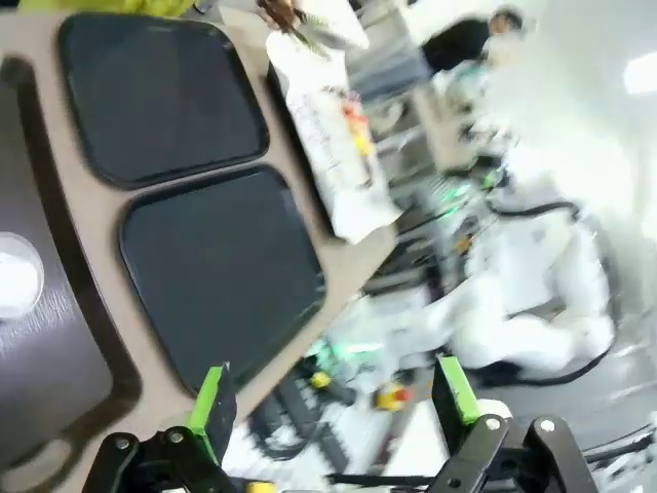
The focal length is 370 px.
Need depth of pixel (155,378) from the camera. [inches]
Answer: 13.7 in
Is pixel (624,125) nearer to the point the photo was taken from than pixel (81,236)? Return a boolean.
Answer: false
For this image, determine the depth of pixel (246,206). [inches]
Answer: 21.1 in
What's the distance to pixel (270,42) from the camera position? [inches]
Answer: 22.0 in
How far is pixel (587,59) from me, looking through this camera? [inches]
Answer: 90.0 in
